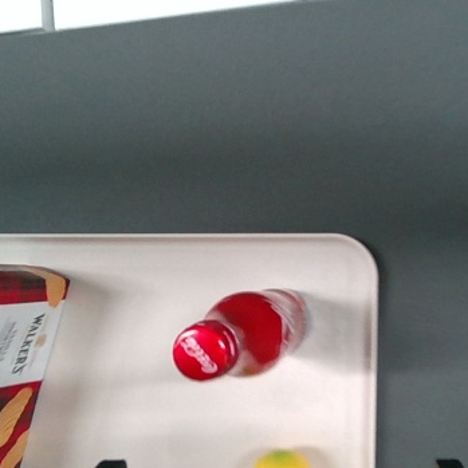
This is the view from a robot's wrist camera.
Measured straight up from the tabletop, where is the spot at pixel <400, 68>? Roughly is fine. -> 0.00 metres
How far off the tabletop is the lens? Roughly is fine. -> 0.41 metres
